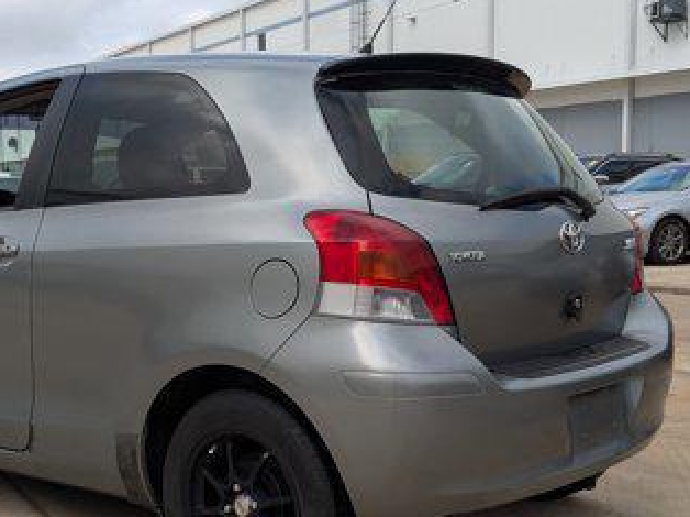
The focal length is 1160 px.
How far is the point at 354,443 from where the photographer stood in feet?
10.1

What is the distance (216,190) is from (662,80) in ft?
119

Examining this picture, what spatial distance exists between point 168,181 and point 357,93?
2.15ft

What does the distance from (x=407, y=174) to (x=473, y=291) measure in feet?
1.29

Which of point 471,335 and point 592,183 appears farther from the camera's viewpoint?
point 592,183

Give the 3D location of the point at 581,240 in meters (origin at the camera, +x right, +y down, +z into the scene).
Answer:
(0.75, -0.05, 3.70)

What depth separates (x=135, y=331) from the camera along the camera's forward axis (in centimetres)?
357

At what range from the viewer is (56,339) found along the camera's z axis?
3814 millimetres

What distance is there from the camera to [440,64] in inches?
149

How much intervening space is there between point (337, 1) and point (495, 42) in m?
10.8

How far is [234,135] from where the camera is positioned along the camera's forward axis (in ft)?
11.6

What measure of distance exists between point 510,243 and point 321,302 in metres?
0.64

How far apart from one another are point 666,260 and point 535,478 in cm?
1301

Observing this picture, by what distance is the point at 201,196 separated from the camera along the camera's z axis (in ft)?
11.6

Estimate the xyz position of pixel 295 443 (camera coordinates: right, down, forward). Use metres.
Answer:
(-0.14, 0.51, 3.16)

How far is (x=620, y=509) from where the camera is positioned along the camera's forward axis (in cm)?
451

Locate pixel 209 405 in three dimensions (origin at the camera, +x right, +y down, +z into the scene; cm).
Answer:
(-40, 43, 336)

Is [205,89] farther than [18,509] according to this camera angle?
No

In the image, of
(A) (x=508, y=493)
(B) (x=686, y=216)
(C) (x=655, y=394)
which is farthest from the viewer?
(B) (x=686, y=216)

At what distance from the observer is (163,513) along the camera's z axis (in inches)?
142

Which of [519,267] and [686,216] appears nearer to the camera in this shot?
[519,267]

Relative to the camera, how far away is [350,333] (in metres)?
3.12

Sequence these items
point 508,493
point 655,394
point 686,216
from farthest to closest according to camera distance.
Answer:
1. point 686,216
2. point 655,394
3. point 508,493
